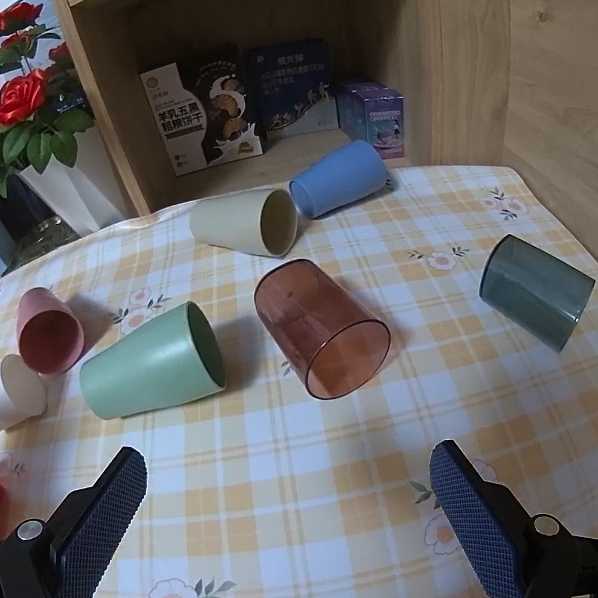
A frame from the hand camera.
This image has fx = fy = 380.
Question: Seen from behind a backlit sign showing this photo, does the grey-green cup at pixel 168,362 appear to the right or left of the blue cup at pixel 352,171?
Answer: Right.

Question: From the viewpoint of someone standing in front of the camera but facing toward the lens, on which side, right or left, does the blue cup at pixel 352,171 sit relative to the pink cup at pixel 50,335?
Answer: Left.

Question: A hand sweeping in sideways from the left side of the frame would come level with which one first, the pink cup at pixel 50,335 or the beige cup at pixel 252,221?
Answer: The pink cup.

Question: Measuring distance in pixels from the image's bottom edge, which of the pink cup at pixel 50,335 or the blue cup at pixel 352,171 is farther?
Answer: The blue cup.

